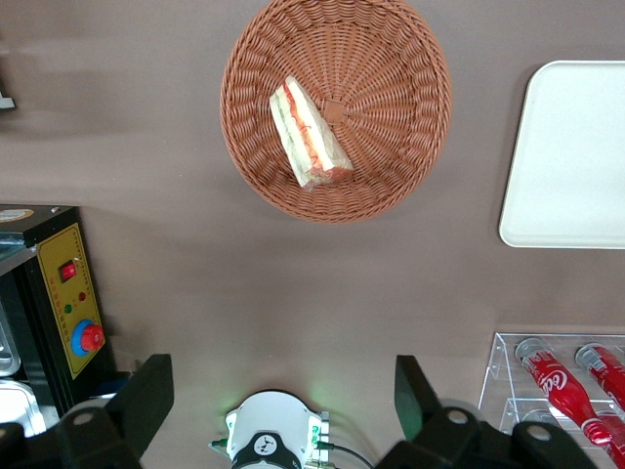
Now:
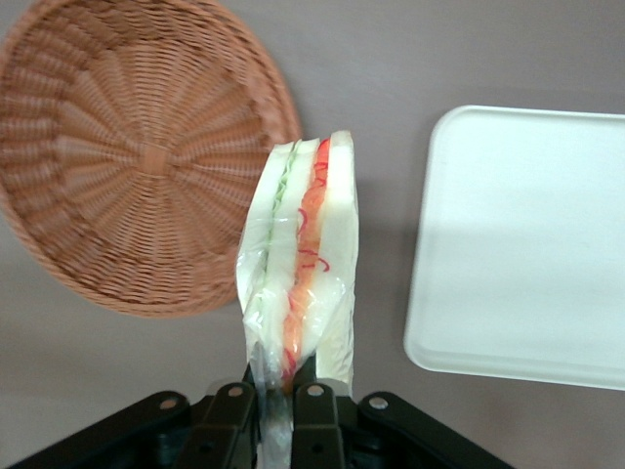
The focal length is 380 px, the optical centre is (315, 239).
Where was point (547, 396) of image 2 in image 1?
[591, 259]
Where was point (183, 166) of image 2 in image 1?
[353, 115]
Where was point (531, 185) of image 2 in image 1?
[593, 113]
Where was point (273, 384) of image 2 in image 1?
moved
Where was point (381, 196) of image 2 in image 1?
[487, 128]
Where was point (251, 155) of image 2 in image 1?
[403, 104]
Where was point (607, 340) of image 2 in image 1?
out of view
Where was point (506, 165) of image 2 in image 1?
[577, 100]
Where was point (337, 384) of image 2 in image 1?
moved
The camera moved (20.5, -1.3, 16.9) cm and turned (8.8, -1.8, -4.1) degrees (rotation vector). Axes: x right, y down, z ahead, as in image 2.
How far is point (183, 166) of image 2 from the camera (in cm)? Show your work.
Same point in image 1: (353, 115)
Lens distortion: small
With the camera's turn undone = (353, 115) rotated by (-8.8, 1.8, 4.1) degrees = (370, 180)
Disparity in x = 370 − 183 = 187 px
Pixels from centre = 370 − 315 = 55 px
Depth = (focal length × move right − pixels from centre × move ahead) / disparity = (380 × 20.5 − 55 × 16.9) / 187 = (7790 − 929.5) / 187 = 6860.5 / 187 = 36.7 cm
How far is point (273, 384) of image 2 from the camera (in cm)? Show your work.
Same point in image 1: it moved, so can't triangulate
Estimated depth ≈ 13.1 cm
